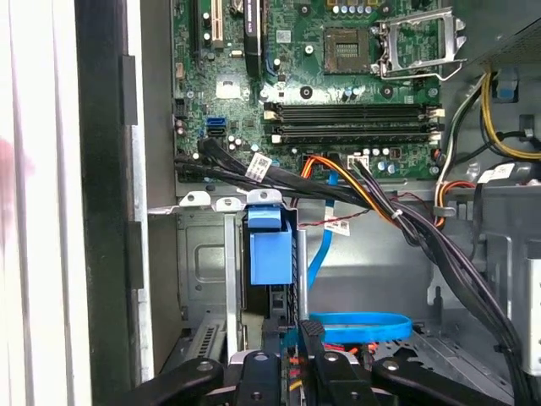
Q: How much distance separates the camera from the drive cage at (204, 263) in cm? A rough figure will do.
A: Approximately 32 cm.
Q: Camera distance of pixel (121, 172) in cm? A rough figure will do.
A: Somewhere near 15 cm.
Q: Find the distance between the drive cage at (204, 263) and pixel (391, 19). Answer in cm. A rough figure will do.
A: 28 cm
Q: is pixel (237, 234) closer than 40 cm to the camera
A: yes
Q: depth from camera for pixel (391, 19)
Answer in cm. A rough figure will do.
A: It's 30 cm away.
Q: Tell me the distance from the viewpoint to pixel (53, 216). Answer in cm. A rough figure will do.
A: 32 cm from the camera.
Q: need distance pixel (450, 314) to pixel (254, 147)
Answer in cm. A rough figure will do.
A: That's roughly 24 cm.
